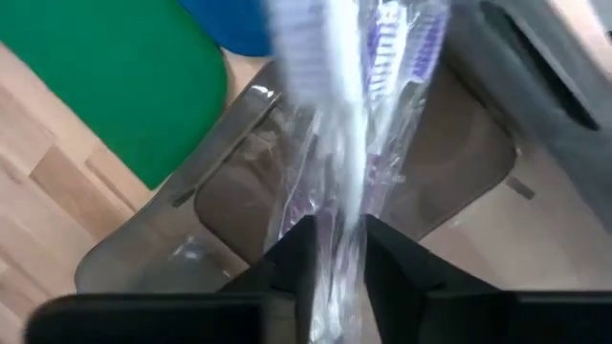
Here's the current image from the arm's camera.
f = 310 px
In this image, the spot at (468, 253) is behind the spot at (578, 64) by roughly six centimetres.
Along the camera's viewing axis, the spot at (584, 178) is sixteen centimetres out.
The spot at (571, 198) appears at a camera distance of seventeen centimetres.
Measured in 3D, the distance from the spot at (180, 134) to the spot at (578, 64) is twenty centimetres.
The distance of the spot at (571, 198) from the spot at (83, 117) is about twenty-nine centimetres.
